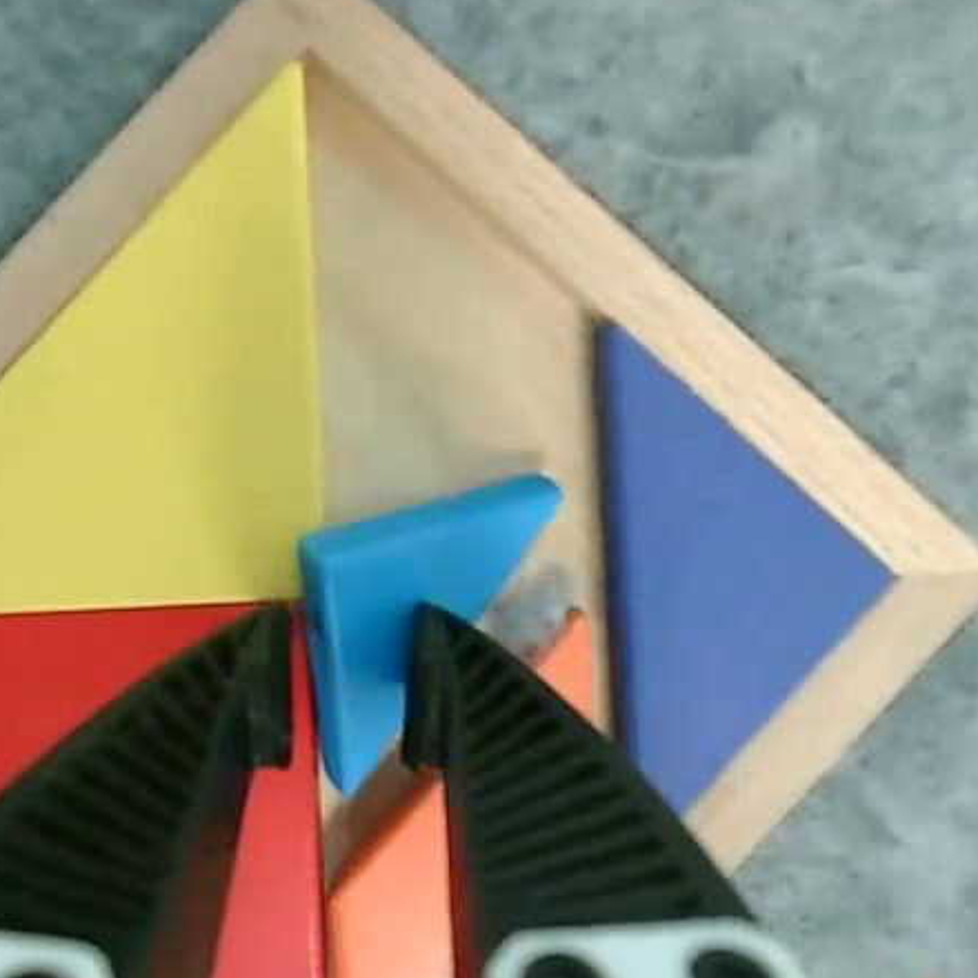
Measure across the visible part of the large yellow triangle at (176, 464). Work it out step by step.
True size ≈ 4.5 cm
Endpoints: (38, 337), (297, 574)
Size in pixels = √((297 - 38)² + (574 - 337)²) = 351 px
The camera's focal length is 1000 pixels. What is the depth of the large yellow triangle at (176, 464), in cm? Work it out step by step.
Distance from the camera = focal length · true size / size in pixels = 1000 · 4.5 / 351 = 12.8 cm
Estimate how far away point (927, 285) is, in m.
0.135
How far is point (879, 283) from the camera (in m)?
0.135
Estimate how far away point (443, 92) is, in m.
0.129
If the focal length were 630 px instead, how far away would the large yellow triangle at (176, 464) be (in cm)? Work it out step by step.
Distance from the camera = focal length · true size / size in pixels = 630 · 4.5 / 351 = 8.1 cm
